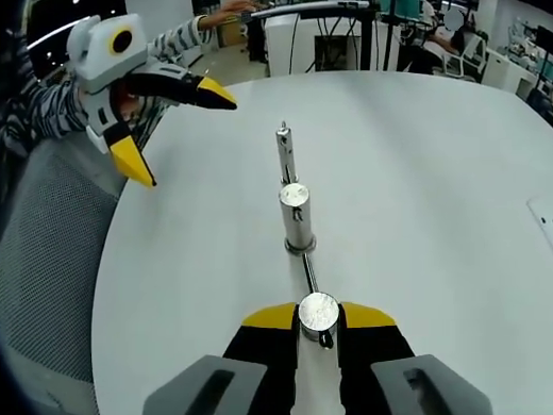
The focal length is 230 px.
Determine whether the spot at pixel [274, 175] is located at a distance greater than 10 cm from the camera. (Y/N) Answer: Y
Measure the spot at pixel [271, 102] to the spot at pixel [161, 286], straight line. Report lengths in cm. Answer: 33.6 cm
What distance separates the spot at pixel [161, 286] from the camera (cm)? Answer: 18.7 cm
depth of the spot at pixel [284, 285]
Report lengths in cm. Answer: 17.4 cm
